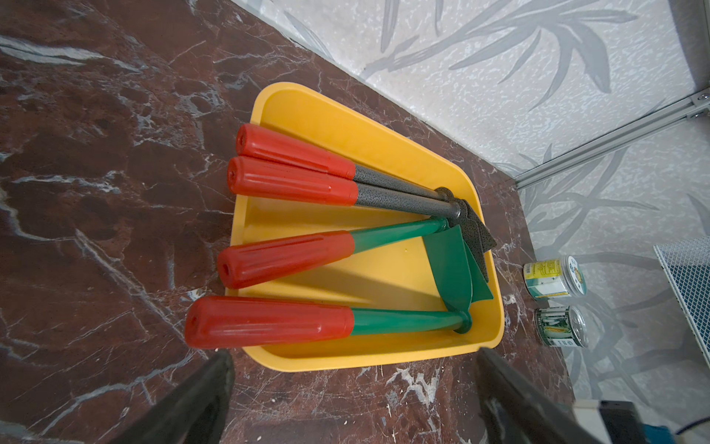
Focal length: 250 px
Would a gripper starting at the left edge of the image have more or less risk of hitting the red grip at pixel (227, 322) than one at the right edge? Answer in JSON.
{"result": "more"}

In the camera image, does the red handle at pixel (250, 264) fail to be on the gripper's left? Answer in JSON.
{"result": "no"}

